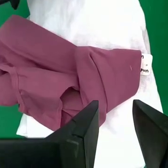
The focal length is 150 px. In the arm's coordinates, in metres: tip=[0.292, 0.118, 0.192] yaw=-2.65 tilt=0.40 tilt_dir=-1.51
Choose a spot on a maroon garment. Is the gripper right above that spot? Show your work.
Maroon garment: at (46, 80)
Going straight down, the gripper lands at: (97, 97)
Gap right in the picture ≈ -0.066 m
Gap up in the picture ≈ 0.024 m
Picture right, in the arm's axes = (cos(yaw), sin(yaw)) = (cos(-2.65), sin(-2.65)) = (-0.882, -0.472)
Picture up, in the arm's axes = (-sin(yaw), cos(yaw)) = (0.472, -0.882)
Move = gap right × picture right + gap up × picture up = -0.066 × (-0.882, -0.472) + 0.024 × (0.472, -0.882) = (0.070, 0.010) m
New position = tip + move = (0.292, 0.118) + (0.070, 0.010) = (0.362, 0.128) m
Length of the move = √(0.070² + 0.010²) = 0.071 m
Lined up (within 0.02 m)? 0.071 ≥ 0.02, so no
